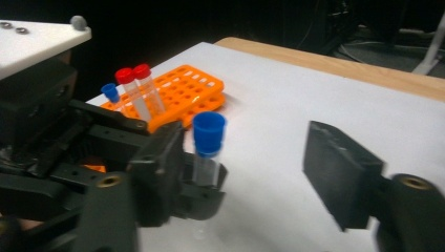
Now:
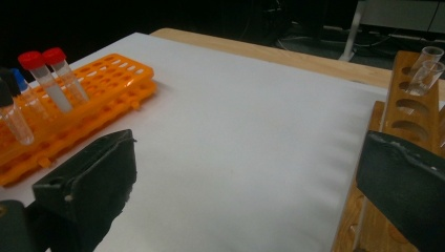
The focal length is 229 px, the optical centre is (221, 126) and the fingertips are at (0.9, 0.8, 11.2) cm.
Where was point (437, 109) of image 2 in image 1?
out of view
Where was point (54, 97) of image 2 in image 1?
[136, 105]
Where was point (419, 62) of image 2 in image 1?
out of view
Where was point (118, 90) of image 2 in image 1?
[191, 103]
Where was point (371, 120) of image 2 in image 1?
out of view
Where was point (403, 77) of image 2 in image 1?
out of view
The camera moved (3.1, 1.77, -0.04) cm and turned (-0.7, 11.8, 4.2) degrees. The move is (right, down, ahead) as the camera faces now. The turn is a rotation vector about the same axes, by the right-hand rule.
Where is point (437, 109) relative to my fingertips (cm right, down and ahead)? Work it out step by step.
In image 1: out of view, so can't triangulate
Depth by eye ≈ 18.2 cm
Right of the camera = (x − centre x) × depth / focal length = (437 − 221) × 18.2 / 229 = 17.2 cm
Down from the camera = (y − centre y) × depth / focal length = (109 − 126) × 18.2 / 229 = -1.4 cm
Offset = (right, down, depth) − fingertips = (17.2, -1.4, 18.2) − (0.9, 0.8, 11.2) = (16.3, -2.2, 7.0) cm
Between the fingers? no
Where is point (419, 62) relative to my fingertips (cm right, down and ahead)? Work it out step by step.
In image 1: out of view, so can't triangulate
Depth by eye ≈ 20.5 cm
Right of the camera ≈ 17.9 cm
Down from the camera ≈ -5.8 cm
Offset = (right, down, depth) − fingertips = (17.9, -5.8, 20.5) − (0.9, 0.8, 11.2) = (17.0, -6.6, 9.3) cm
Between the fingers? no
